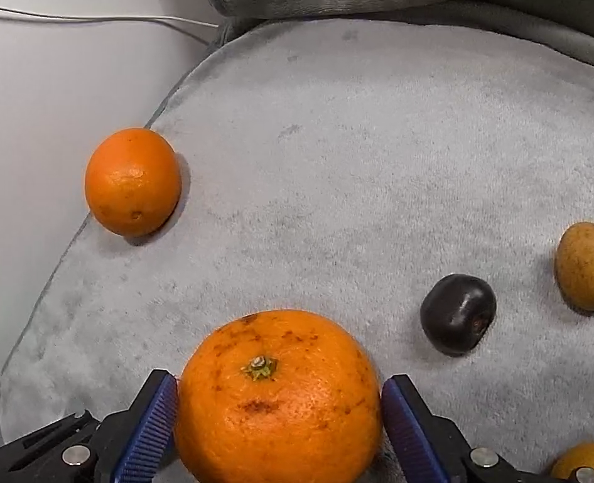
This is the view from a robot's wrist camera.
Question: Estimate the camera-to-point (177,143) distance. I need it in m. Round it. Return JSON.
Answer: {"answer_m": 0.27}

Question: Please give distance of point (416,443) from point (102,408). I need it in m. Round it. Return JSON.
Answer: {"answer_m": 0.18}

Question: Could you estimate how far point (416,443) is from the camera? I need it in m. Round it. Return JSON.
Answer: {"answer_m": 0.08}

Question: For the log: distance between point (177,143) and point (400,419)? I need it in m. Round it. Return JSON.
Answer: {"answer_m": 0.24}

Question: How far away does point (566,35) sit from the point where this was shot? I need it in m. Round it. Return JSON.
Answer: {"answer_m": 0.16}

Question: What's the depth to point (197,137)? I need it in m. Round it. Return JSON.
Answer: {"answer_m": 0.26}

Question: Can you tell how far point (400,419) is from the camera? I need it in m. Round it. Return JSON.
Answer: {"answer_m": 0.10}

